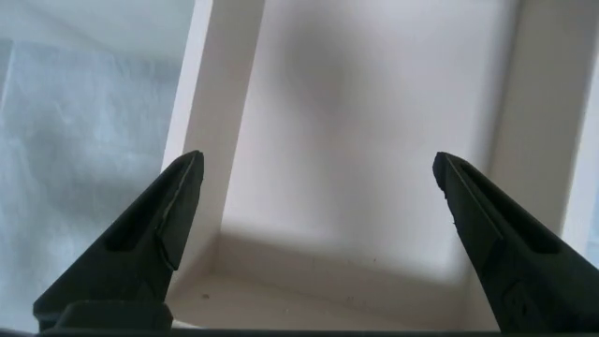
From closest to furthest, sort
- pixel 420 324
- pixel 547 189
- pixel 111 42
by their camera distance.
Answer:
pixel 547 189
pixel 420 324
pixel 111 42

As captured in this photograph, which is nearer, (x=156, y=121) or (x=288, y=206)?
(x=288, y=206)

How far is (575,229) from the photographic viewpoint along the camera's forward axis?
0.237 m

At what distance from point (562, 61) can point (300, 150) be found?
27.5 cm

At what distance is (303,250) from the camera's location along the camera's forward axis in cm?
40.3

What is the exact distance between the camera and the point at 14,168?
0.866 m

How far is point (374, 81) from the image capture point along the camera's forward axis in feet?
1.291

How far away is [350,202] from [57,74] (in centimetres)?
91.2

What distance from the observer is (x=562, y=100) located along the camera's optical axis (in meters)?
0.266

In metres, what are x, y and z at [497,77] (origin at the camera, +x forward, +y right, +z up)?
(0.375, 0.240, 0.109)

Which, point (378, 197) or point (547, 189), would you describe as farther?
point (378, 197)

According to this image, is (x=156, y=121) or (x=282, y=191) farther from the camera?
(x=156, y=121)

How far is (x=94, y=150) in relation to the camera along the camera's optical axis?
0.832 metres

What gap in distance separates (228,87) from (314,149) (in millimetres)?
131

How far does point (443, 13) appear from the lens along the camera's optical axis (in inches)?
15.16

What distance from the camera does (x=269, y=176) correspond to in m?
0.409

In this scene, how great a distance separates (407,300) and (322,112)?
260mm

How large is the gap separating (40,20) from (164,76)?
0.268 m

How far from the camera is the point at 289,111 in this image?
1.332 ft

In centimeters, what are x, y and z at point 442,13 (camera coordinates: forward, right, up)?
(38.5, 17.8, 19.1)

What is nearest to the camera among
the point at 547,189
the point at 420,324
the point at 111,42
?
the point at 547,189

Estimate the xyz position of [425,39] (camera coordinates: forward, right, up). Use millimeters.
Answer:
(387, 158, 159)

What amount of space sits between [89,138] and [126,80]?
0.611 feet
